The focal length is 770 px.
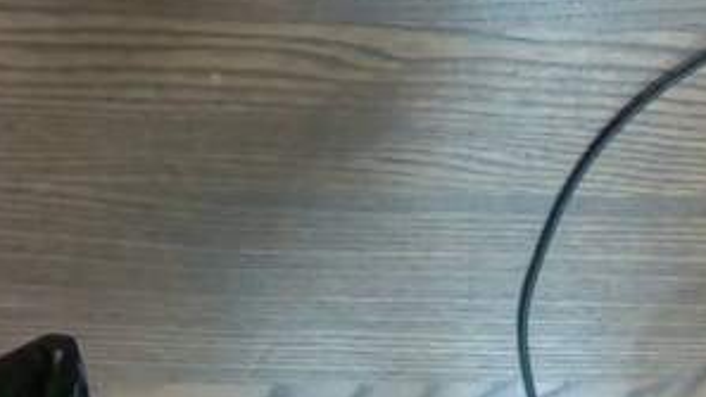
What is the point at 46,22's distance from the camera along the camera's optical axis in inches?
12.62

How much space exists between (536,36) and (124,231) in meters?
0.192

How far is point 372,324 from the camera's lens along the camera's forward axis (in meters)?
0.358

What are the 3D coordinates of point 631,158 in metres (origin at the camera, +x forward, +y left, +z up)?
(0.327, -0.122, 0.017)

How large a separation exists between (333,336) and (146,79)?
13.8cm

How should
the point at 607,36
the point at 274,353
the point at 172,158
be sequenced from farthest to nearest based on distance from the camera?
the point at 274,353 > the point at 172,158 > the point at 607,36

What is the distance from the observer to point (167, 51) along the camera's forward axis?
0.322 m

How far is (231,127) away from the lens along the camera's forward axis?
0.331 meters

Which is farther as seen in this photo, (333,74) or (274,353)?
(274,353)

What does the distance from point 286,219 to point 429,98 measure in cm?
8.1

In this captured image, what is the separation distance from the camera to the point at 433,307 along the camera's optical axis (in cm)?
35.4

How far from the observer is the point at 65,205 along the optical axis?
345 millimetres

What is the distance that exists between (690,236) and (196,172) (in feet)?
0.720

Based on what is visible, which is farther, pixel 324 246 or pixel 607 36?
pixel 324 246

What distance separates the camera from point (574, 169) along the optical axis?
1.082 feet

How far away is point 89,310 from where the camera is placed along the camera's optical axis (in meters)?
0.360

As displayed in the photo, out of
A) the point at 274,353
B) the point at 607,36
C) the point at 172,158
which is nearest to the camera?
the point at 607,36

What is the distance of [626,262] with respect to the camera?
34.3cm

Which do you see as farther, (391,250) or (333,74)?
(391,250)

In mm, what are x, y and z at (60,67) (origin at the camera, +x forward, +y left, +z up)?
(326, 116, 53)

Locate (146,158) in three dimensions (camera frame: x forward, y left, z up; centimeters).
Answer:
(33.7, 8.4, 1.8)

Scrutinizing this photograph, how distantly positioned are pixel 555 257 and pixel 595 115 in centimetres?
6.7

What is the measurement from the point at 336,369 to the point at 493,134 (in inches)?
5.08
